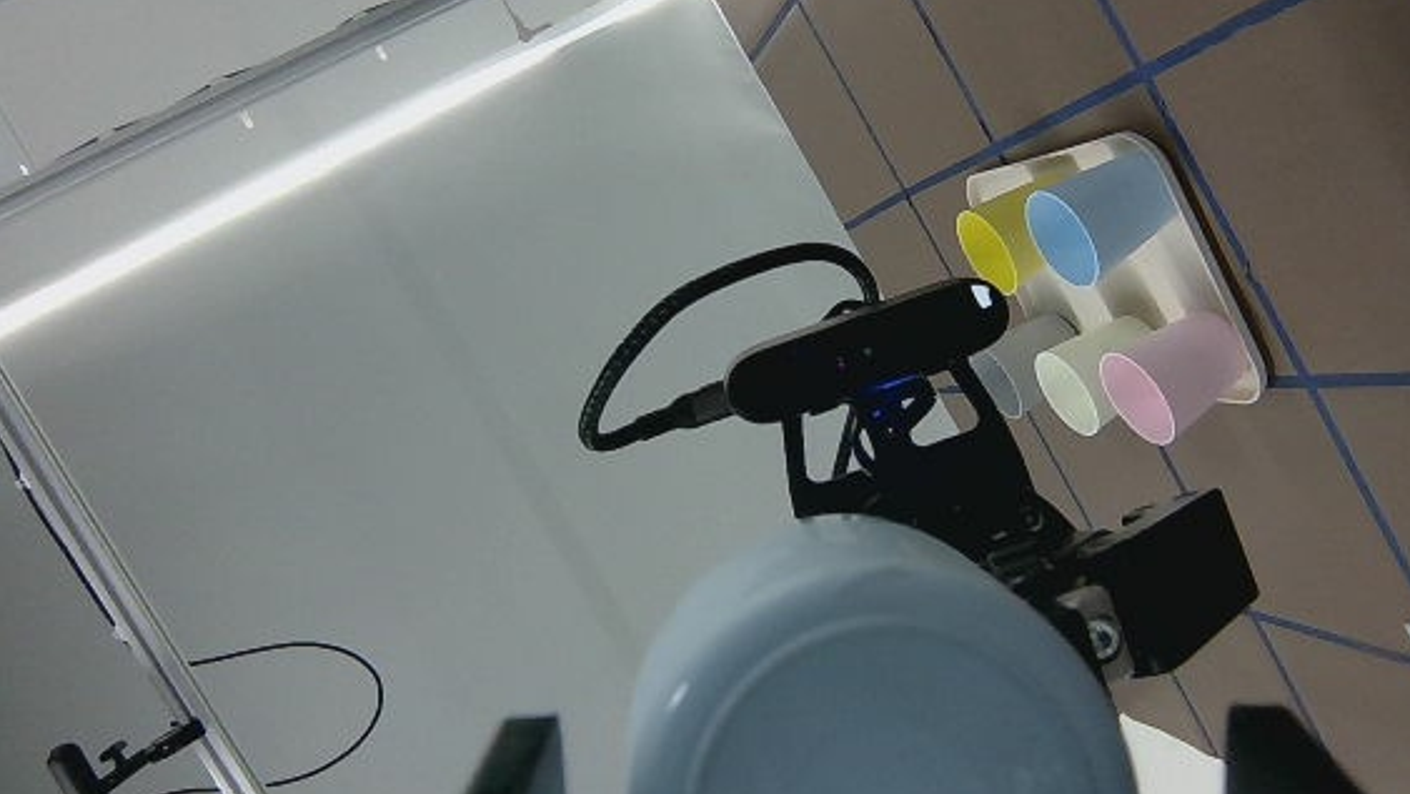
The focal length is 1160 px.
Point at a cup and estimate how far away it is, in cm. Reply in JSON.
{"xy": [1173, 374], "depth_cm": 81.2}
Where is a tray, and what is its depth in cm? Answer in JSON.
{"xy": [1173, 276], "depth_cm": 86.8}
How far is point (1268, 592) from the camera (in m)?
0.997
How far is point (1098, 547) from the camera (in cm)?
24.6
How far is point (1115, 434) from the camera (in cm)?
109.8
